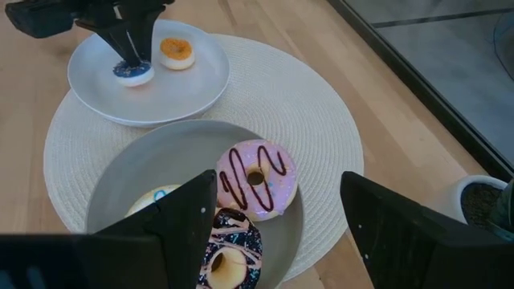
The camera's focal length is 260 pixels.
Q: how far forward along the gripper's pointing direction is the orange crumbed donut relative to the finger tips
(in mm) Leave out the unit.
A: 280
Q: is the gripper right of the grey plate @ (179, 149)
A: Yes
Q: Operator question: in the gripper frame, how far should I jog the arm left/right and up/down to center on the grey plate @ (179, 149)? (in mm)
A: left by 94, then down by 48
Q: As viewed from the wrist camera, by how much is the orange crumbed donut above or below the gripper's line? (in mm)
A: up by 55
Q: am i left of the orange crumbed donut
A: No
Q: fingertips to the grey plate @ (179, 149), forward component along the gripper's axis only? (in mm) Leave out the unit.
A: 165
